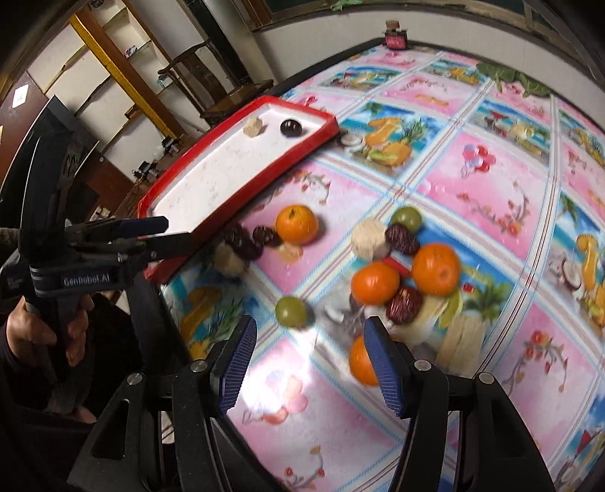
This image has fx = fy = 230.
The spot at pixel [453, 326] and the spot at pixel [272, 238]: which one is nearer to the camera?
spot at pixel [453, 326]
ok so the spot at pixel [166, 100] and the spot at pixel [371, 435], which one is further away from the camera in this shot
spot at pixel [166, 100]
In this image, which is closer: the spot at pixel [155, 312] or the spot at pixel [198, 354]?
spot at pixel [198, 354]
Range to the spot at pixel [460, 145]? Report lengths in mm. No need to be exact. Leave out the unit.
200
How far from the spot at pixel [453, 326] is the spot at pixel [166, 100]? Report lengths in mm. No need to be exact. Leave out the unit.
2228
